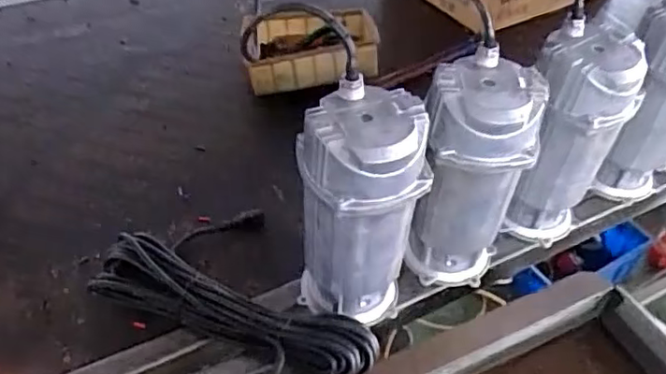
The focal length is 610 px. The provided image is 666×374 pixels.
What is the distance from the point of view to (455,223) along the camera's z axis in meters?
0.760

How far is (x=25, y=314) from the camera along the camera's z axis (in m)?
0.794

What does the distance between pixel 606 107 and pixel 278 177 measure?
1.669ft

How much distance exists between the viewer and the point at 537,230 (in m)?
0.896

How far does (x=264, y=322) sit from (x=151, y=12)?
32.40 inches

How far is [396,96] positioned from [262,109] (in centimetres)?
49.4

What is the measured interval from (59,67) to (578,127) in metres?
0.964

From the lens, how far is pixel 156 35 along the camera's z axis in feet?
4.016

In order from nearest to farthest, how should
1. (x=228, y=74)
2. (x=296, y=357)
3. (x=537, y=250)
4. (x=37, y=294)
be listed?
(x=296, y=357)
(x=37, y=294)
(x=537, y=250)
(x=228, y=74)

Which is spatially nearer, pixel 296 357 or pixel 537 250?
pixel 296 357

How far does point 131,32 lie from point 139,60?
0.100 m

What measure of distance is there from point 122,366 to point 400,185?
0.404 m

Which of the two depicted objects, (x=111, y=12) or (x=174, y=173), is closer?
(x=174, y=173)

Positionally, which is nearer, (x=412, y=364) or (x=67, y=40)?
(x=412, y=364)

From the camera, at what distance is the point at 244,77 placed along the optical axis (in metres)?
1.156

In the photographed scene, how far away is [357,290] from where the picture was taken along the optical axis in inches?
29.15

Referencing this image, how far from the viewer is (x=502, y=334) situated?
78.7cm

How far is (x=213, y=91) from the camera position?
112.4cm

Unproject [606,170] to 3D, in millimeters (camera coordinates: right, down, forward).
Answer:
(418, -25, 931)

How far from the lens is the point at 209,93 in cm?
111.8

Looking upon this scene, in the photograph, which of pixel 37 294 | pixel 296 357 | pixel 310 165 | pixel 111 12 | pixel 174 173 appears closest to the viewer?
pixel 310 165

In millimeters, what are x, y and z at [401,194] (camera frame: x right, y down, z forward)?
(70, 8, 617)

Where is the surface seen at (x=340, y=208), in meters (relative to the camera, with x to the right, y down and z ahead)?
(0.007, 0.021, 0.610)
